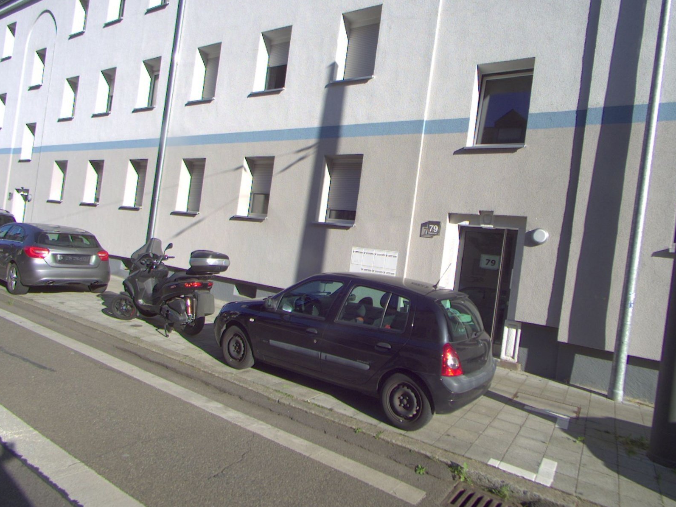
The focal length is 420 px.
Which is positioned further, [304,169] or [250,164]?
[250,164]

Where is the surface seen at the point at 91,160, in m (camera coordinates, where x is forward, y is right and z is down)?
(15.12, -8.60, -3.13)

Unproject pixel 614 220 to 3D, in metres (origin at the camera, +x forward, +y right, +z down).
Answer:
(6.23, 4.23, -0.48)

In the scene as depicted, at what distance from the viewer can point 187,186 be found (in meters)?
12.4

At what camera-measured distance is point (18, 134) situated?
18.8 metres

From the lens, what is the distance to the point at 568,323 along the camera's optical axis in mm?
6458

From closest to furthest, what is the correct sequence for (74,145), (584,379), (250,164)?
1. (584,379)
2. (250,164)
3. (74,145)

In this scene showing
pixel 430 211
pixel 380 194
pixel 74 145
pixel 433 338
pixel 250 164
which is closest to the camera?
pixel 433 338

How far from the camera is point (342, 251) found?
8.95 meters

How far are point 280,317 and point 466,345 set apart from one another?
2229mm

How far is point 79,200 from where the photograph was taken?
1529 centimetres

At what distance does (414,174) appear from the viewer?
26.7ft

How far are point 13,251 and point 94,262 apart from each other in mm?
1449

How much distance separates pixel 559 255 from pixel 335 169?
5.11 meters

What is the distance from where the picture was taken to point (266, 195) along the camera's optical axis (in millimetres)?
11172

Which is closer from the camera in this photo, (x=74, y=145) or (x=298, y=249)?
(x=298, y=249)

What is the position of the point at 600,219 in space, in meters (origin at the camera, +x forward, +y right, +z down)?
(6.32, 4.07, -0.50)

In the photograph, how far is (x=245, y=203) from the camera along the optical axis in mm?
11024

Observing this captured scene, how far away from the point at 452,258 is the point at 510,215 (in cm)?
129

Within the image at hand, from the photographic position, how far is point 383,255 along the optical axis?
8.37 metres

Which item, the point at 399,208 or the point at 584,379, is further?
the point at 399,208

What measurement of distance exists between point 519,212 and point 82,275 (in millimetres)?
8985

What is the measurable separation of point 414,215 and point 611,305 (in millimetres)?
3598
